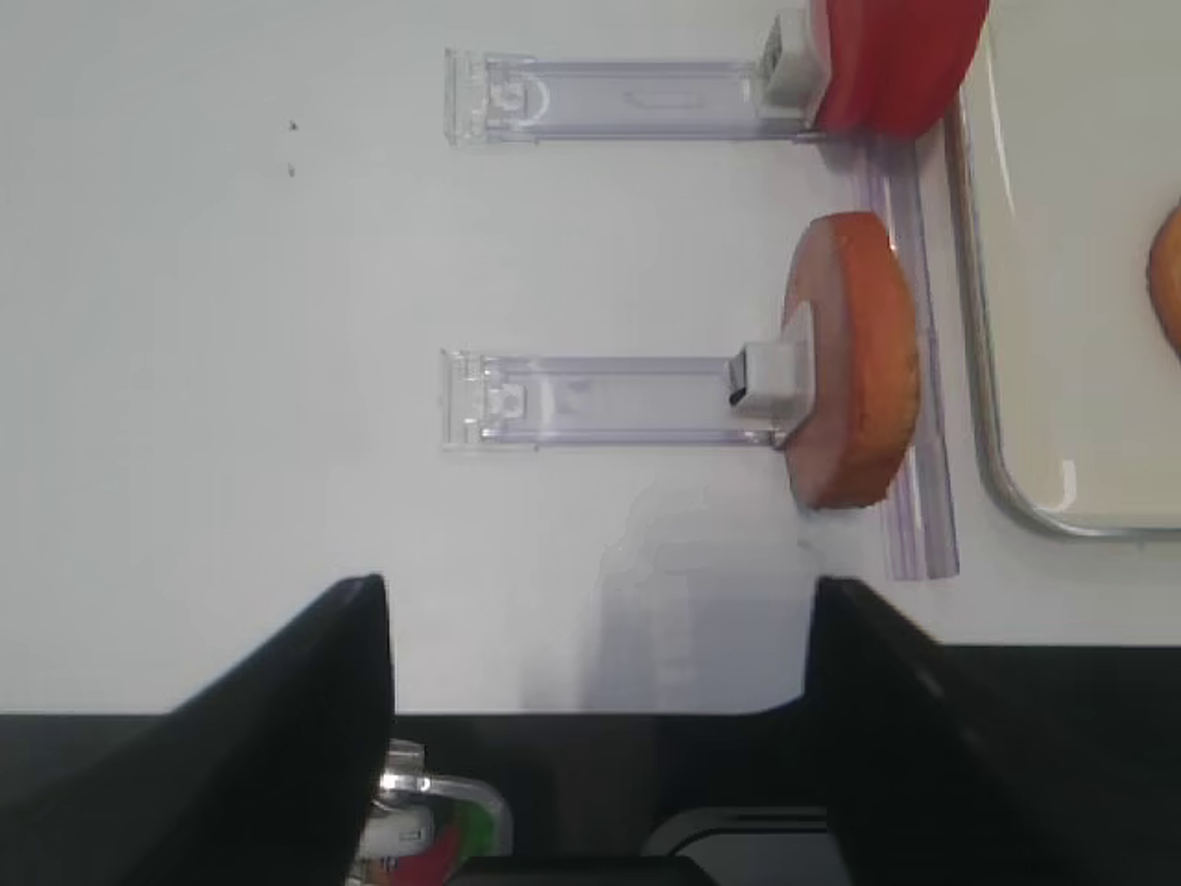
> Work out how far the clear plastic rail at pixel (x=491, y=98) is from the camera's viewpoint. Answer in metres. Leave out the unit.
0.372
